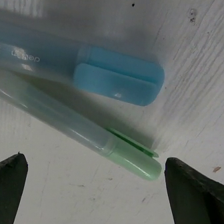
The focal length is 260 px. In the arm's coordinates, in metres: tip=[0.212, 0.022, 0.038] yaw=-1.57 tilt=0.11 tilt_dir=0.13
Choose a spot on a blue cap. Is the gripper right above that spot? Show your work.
Blue cap: pixel (118, 81)
Where the gripper would land: (89, 140)
Offset right in the picture ≈ 0.015 m
Offset up in the picture ≈ 0.040 m
Picture right, in the arm's axes = (cos(yaw), sin(yaw)) = (cos(-1.57), sin(-1.57)) = (0.001, -1.000)
Picture up, in the arm's axes = (-sin(yaw), cos(yaw)) = (1.000, 0.001)
Move = offset right × picture right + offset up × picture up = 0.015 × (0.001, -1.000) + 0.040 × (1.000, 0.001) = (0.040, -0.015) m
New position = tip + move = (0.212, 0.022) + (0.040, -0.015) = (0.252, 0.007) m
Distance to move = √(0.040² + (-0.015)²) = 0.043 m
Lined up (within 0.02 m)? 0.043 ≥ 0.02, so no
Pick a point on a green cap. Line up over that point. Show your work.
Green cap: pixel (136, 161)
Where the gripper would land: (89, 140)
Offset right in the picture ≈ 0.028 m
Offset up in the picture ≈ -0.014 m
Picture right, in the arm's axes = (cos(yaw), sin(yaw)) = (cos(-1.57), sin(-1.57)) = (0.001, -1.000)
Picture up, in the arm's axes = (-sin(yaw), cos(yaw)) = (1.000, 0.001)
Move = offset right × picture right + offset up × picture up = 0.028 × (0.001, -1.000) + (-0.014) × (1.000, 0.001) = (-0.014, -0.028) m
New position = tip + move = (0.212, 0.022) + (-0.014, -0.028) = (0.198, -0.006) m
Distance to move = √((-0.014)² + (-0.028)²) = 0.031 m
Lined up already (within 0.02 m)? 0.031 ≥ 0.02, so no
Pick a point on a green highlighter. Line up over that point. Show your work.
Green highlighter: pixel (57, 118)
Where the gripper would land: (89, 140)
Offset right in the picture ≈ -0.017 m
Offset up in the picture ≈ 0.014 m
Picture right, in the arm's axes = (cos(yaw), sin(yaw)) = (cos(-1.57), sin(-1.57)) = (0.001, -1.000)
Picture up, in the arm's axes = (-sin(yaw), cos(yaw)) = (1.000, 0.001)
Move = offset right × picture right + offset up × picture up = -0.017 × (0.001, -1.000) + 0.014 × (1.000, 0.001) = (0.014, 0.017) m
New position = tip + move = (0.212, 0.022) + (0.014, 0.017) = (0.226, 0.039) m
Distance to move = √(0.014² + 0.017²) = 0.022 m
Lined up already (within 0.02 m)? 0.022 ≥ 0.02, so no
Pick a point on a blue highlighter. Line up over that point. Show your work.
Blue highlighter: pixel (24, 47)
Where the gripper would land: (89, 140)
Offset right in the picture ≈ -0.030 m
Offset up in the picture ≈ 0.053 m
Picture right, in the arm's axes = (cos(yaw), sin(yaw)) = (cos(-1.57), sin(-1.57)) = (0.001, -1.000)
Picture up, in the arm's axes = (-sin(yaw), cos(yaw)) = (1.000, 0.001)
Move = offset right × picture right + offset up × picture up = -0.030 × (0.001, -1.000) + 0.053 × (1.000, 0.001) = (0.053, 0.030) m
New position = tip + move = (0.212, 0.022) + (0.053, 0.030) = (0.265, 0.052) m
Distance to move = √(0.053² + 0.030²) = 0.061 m
Lined up already (within 0.02 m)? 0.061 ≥ 0.02, so no
